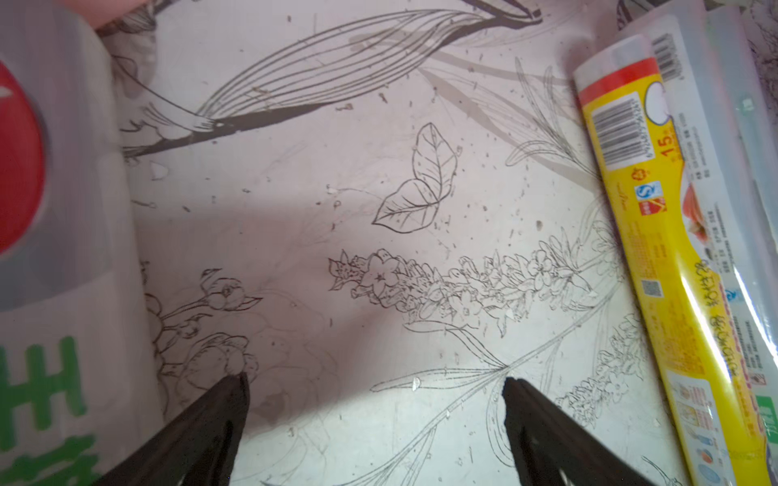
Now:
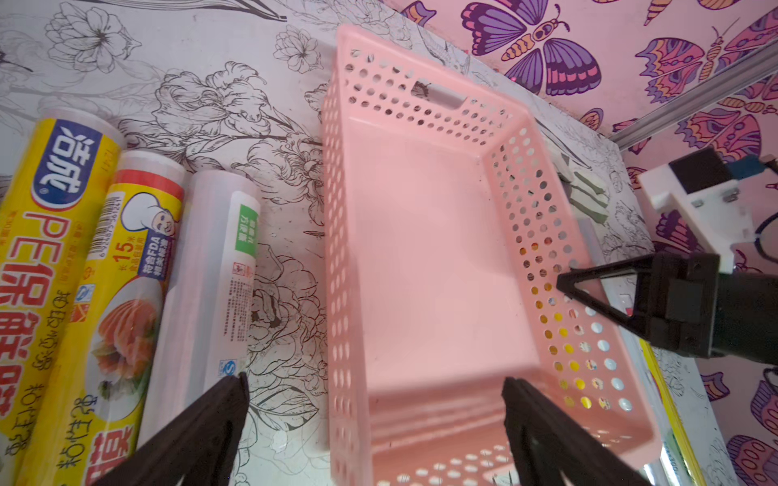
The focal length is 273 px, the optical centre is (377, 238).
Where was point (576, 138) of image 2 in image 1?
out of view
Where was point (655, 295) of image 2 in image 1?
moved
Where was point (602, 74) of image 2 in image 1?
out of view
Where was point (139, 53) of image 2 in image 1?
out of view
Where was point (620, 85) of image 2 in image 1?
out of view
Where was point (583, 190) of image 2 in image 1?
out of view
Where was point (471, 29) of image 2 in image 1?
out of view
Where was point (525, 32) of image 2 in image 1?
out of view
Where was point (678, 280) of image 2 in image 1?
out of view
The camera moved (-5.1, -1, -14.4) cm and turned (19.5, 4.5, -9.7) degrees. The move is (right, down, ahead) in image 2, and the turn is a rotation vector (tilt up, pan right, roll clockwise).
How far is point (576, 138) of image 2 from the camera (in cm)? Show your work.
Same point in image 1: out of view, so can't triangulate
Depth by eye ≈ 57.4 cm
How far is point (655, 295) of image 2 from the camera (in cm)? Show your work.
Same point in image 1: it moved, so can't triangulate
Depth by eye ≈ 19.4 cm
